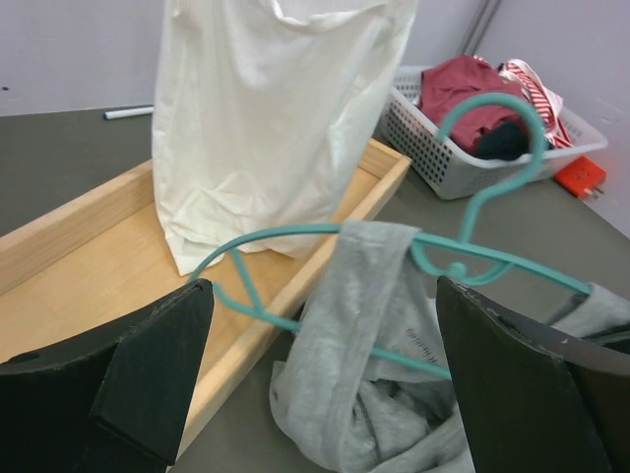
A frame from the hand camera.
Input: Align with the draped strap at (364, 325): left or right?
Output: right
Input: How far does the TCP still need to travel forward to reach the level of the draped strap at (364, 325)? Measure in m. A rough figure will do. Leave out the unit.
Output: 0.04
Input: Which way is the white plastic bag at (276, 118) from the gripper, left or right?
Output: left
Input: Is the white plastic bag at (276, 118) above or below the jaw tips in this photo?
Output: Above.
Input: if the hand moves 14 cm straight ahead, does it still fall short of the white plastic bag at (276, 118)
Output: Yes.
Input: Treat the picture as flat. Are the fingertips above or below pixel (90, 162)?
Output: Below.
